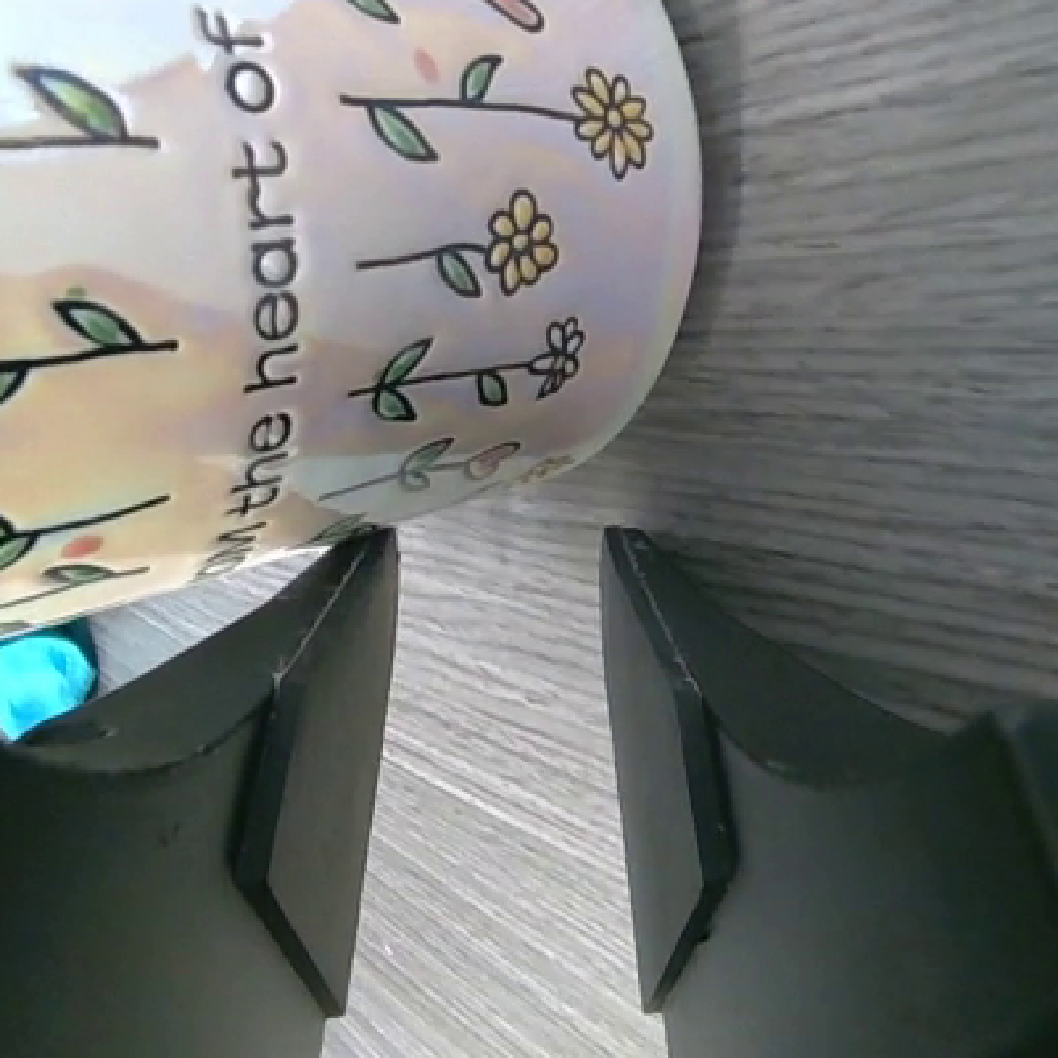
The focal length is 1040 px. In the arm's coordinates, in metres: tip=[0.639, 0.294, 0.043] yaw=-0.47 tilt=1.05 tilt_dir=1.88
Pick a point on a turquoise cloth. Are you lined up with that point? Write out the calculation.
Turquoise cloth: at (9, 687)
Where the gripper would land, going straight down: (579, 526)
Error right in the picture ~ -0.328 m
Error up in the picture ~ -0.150 m
Picture right, in the arm's axes = (cos(yaw), sin(yaw)) = (cos(-0.47), sin(-0.47)) = (0.892, -0.453)
Picture up, in the arm's axes = (-sin(yaw), cos(yaw)) = (0.453, 0.892)
Move = error right * picture right + error up * picture up = -0.328 * (0.892, -0.453) + (-0.150) * (0.453, 0.892) = (-0.361, 0.015) m
Goal = tip + move = (0.639, 0.294) + (-0.361, 0.015) = (0.278, 0.309) m
Length of the move = sqrt((-0.361)**2 + 0.015**2) = 0.361 m
Lined up (within 0.02 m)? 0.361 >= 0.02, so no
